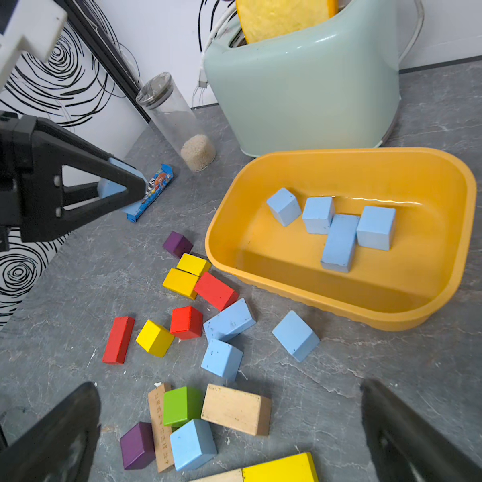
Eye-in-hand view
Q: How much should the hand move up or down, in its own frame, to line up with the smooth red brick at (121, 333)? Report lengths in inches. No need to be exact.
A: The gripper's vertical error to the smooth red brick at (121, 333), expressed in its own frame, is 8 inches down.
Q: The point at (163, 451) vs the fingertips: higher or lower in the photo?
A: In the photo, the point at (163, 451) appears lower than the fingertips.
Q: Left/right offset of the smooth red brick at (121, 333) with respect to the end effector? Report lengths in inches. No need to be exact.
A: The sideways correction needed to align the end effector with the smooth red brick at (121, 333) is 6 inches left.
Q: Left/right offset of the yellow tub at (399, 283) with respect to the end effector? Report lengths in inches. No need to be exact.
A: The sideways correction needed to align the end effector with the yellow tub at (399, 283) is 6 inches right.
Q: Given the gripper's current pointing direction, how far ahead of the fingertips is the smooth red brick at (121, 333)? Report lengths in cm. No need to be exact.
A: The axial distance from the jaws to the smooth red brick at (121, 333) is 23 centimetres.
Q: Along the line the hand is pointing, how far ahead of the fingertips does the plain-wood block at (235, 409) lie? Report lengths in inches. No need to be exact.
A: The approach depth from the fingertips to the plain-wood block at (235, 409) is about 4 inches.
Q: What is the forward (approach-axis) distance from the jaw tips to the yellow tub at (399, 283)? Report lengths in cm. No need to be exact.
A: The approach depth from the fingertips to the yellow tub at (399, 283) is about 16 centimetres.
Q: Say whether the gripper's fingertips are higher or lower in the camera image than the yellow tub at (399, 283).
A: The gripper's fingertips are lower in the camera image.
